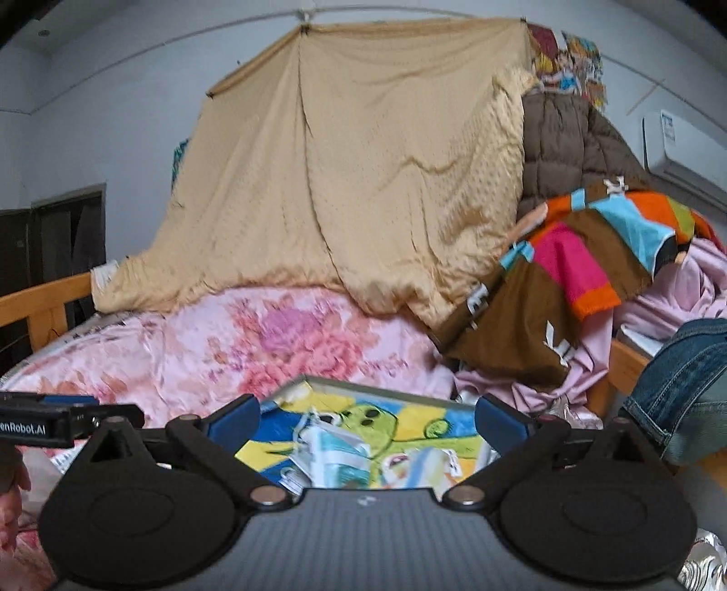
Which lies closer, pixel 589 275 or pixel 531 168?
pixel 589 275

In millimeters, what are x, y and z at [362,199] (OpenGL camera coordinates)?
(-19, 328, -930)

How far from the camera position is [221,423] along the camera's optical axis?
0.096 metres

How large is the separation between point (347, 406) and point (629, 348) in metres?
0.450

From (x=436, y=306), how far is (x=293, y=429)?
0.379m

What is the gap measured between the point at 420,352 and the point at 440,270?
7.81 inches

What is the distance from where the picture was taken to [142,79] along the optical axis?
106.3 centimetres

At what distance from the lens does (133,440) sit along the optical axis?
63 mm

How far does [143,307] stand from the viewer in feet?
2.377

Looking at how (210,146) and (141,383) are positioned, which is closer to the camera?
(141,383)

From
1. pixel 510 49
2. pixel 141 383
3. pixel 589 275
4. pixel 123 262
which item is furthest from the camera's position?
pixel 510 49

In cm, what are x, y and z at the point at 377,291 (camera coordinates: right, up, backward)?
(1.8, 4.7, -69.0)

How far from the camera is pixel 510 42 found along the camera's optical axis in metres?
0.867

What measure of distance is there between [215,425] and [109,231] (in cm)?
174.5

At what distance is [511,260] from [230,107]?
3.762ft

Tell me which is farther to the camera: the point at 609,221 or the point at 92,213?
the point at 92,213

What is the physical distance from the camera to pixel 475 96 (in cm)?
88.5

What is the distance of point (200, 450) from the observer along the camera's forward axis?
0.222ft

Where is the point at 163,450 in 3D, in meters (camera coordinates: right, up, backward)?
(-0.056, -0.037, -0.074)

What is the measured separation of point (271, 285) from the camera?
2.604 ft

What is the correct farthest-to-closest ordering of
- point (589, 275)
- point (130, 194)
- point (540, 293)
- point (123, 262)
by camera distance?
1. point (130, 194)
2. point (123, 262)
3. point (540, 293)
4. point (589, 275)

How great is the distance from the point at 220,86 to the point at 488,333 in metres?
1.335

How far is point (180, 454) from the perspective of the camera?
0.233 ft
